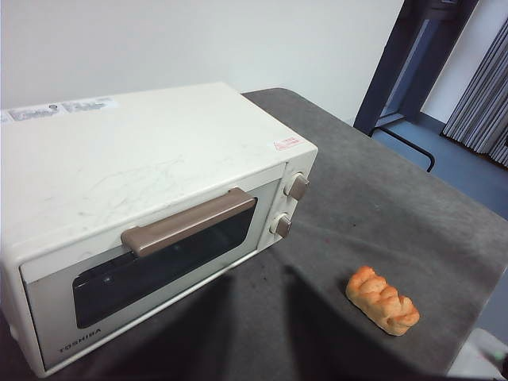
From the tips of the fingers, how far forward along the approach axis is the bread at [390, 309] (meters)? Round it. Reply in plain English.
To be level with the bread at [390, 309], the gripper must still advance 0.31 m.
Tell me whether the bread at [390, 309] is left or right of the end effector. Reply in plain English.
Aligning the TCP with the bread at [390, 309] requires a shift to the right.
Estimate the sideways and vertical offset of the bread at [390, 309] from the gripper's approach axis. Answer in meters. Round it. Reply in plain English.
The sideways and vertical offset from the gripper's axis to the bread at [390, 309] is 0.18 m right and 0.26 m down.
